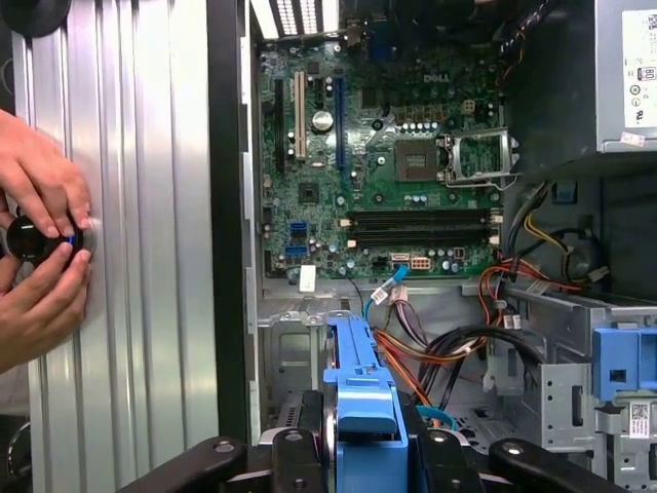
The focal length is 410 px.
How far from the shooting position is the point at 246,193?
267mm

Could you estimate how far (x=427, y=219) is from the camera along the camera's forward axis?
409 millimetres

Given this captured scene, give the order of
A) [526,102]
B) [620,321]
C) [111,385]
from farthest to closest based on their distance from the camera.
[111,385] > [526,102] > [620,321]

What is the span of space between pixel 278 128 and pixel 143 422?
13.82 inches

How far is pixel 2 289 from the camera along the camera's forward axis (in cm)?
39.6

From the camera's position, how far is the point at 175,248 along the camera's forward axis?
17.32 inches

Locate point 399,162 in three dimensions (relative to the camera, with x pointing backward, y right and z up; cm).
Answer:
(-41.1, 7.2, 9.0)

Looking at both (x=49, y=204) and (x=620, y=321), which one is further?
(x=49, y=204)

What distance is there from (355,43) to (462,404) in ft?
1.262

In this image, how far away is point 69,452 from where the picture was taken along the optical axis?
0.447m

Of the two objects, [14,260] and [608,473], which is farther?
[14,260]

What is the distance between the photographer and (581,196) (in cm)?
41.6

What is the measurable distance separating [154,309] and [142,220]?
0.322 ft

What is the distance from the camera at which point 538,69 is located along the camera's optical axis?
345 millimetres

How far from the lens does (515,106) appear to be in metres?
0.388

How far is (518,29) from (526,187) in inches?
5.91

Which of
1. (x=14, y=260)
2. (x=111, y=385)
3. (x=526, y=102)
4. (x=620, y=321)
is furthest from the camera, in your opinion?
(x=111, y=385)

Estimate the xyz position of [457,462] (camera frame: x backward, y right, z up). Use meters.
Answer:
(-0.094, 0.030, -0.049)

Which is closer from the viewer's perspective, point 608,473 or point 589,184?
point 608,473

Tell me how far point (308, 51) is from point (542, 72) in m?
0.221

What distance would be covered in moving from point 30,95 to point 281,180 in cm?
29.5

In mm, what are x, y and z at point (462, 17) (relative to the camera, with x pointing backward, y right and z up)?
(-319, 106, 185)

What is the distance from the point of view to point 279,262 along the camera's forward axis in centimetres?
41.5
